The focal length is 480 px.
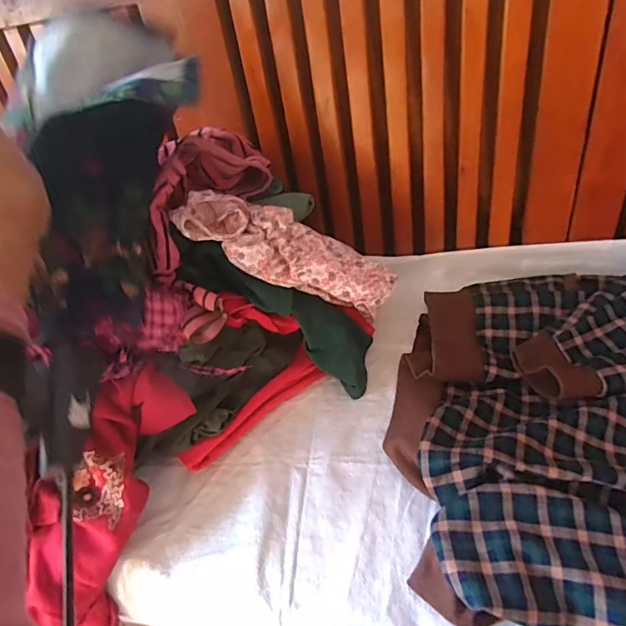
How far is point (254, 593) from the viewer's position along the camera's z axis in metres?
0.460

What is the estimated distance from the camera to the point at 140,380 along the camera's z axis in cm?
54.0

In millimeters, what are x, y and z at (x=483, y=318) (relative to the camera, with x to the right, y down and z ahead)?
(220, 7, 622)

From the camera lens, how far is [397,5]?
1.770ft

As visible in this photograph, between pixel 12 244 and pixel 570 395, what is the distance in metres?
0.546

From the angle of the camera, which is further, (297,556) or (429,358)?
(429,358)

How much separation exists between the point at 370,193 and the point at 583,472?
430 mm

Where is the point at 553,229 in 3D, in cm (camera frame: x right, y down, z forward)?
(32.4, -11.3, 64.9)

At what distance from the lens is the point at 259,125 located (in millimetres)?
661

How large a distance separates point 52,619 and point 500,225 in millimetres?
701

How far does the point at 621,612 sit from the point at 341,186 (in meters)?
0.554

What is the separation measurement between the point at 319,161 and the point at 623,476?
51.1cm

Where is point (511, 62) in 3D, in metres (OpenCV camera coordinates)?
(0.227, -0.287, 0.546)

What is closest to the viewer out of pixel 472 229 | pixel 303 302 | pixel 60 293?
pixel 60 293

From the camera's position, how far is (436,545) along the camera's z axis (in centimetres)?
41.7

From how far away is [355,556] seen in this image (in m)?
0.467

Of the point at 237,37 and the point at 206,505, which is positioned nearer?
the point at 206,505

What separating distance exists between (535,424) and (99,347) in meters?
0.466

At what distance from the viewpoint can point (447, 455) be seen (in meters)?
0.460

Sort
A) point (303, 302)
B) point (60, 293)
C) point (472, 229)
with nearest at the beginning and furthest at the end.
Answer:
point (60, 293)
point (303, 302)
point (472, 229)

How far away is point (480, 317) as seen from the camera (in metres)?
0.623

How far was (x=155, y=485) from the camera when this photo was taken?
1.829 ft

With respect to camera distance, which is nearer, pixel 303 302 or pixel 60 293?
pixel 60 293
